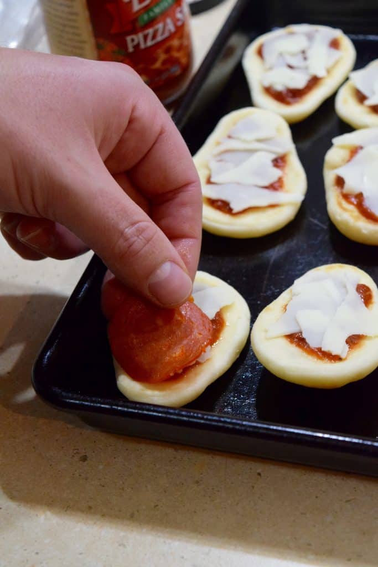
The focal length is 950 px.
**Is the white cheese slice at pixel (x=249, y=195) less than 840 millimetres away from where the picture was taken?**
yes

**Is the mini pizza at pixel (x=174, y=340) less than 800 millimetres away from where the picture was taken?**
yes

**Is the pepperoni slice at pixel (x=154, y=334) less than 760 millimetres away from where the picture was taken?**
yes

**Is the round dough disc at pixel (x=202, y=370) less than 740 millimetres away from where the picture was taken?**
yes

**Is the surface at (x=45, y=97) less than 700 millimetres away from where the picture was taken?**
yes

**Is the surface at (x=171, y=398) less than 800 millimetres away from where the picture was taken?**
yes

